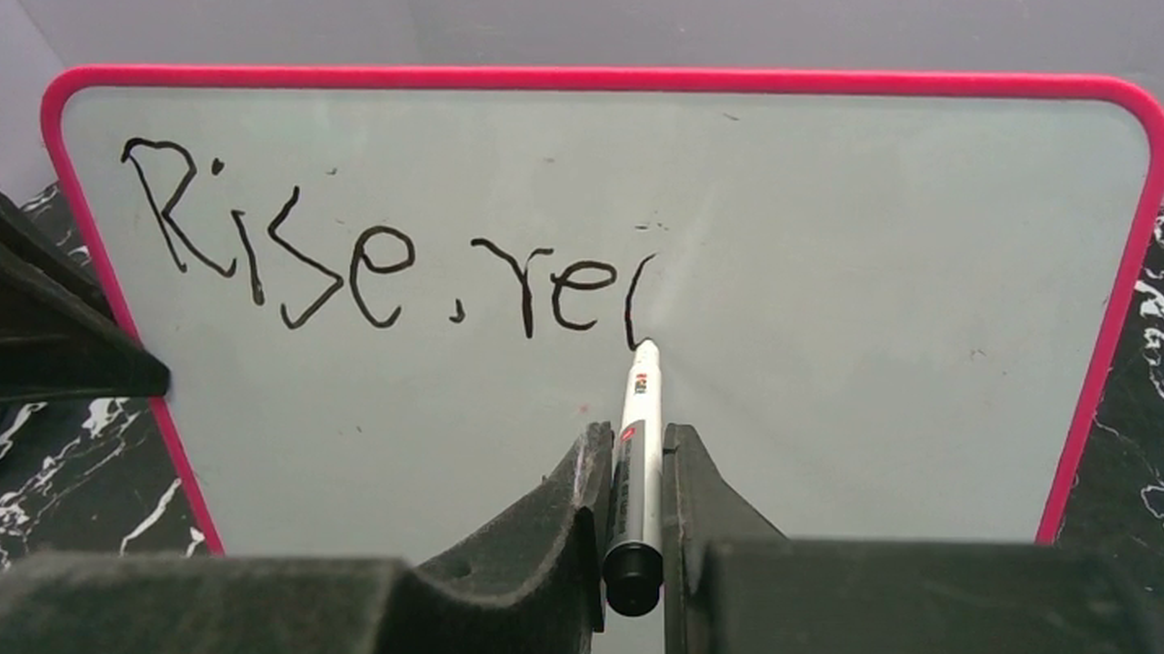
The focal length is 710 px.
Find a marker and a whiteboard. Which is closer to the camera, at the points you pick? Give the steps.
Marker: pixel (638, 402), depth ≈ 17.1 cm
Whiteboard: pixel (399, 243), depth ≈ 23.4 cm
Compare the depths: 17.1 < 23.4
Closer to the camera: marker
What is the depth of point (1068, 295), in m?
0.215
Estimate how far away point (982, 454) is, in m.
0.244
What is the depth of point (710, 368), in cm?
24.2
